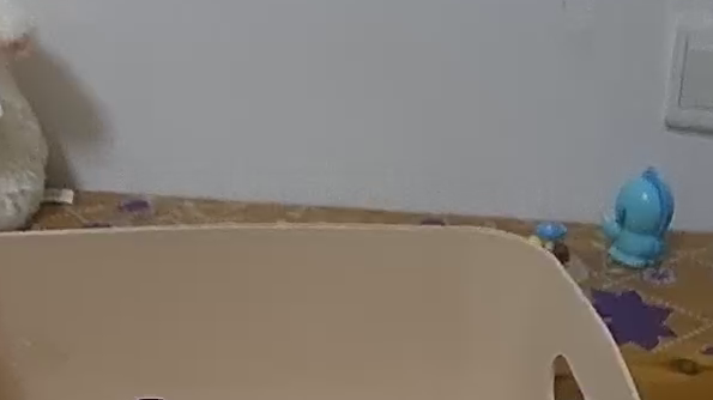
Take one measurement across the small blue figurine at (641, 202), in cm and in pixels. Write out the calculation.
Real size ≈ 7.5 cm
Edge pixels: (625, 265), (651, 167)
Size in pixels = √((651 - 625)² + (265 - 167)²) = 101 px
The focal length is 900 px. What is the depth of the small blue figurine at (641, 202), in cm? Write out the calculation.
Distance from the camera = focal length · real size / size in pixels = 900 · 7.5 / 101 = 66.8 cm
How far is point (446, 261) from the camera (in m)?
0.421
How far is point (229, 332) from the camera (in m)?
0.427
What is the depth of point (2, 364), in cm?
41.9
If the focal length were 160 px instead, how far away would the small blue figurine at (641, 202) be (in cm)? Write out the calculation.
Distance from the camera = focal length · real size / size in pixels = 160 · 7.5 / 101 = 11.9 cm
